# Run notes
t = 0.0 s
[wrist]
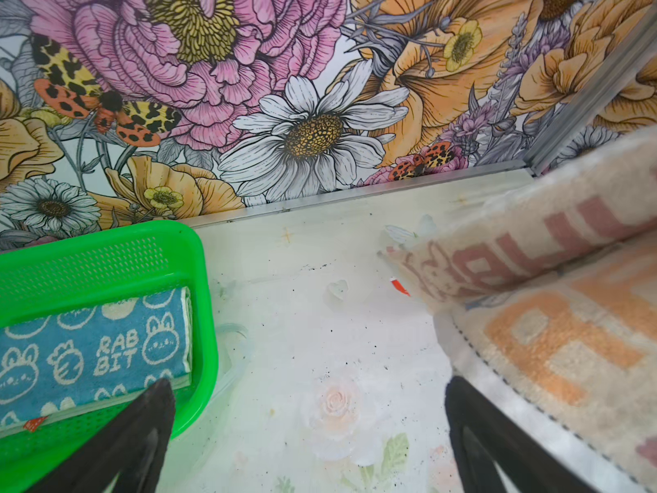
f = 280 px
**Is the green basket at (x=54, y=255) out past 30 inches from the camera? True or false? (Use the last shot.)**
False

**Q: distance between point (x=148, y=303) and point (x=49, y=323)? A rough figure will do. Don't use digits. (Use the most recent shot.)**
Five inches

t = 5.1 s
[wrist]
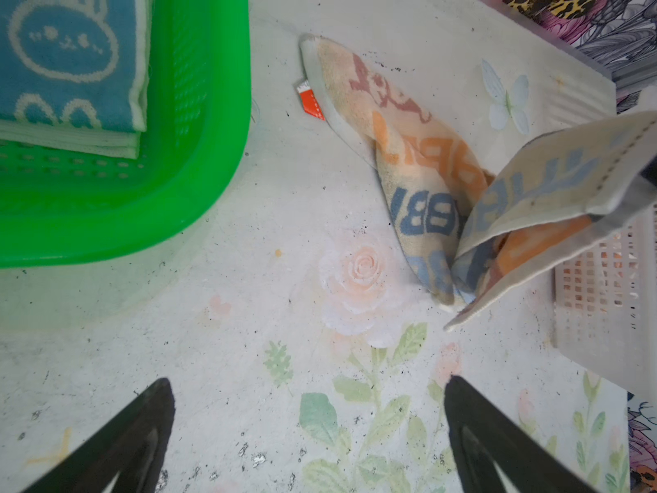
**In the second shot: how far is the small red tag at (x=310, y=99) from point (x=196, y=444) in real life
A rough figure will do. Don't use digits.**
Eleven inches

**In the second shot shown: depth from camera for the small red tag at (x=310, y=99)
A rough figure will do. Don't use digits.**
Ten inches

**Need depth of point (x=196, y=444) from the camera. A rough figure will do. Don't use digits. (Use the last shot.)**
Eight inches

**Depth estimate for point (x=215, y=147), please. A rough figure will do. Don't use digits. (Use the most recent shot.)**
Five inches

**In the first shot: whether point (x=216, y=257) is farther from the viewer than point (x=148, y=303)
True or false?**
True

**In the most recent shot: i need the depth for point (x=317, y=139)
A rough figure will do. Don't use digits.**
Ten inches

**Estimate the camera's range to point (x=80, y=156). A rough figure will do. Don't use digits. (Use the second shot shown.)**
Six inches

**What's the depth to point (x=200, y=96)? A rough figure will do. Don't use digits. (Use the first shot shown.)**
Fourteen inches

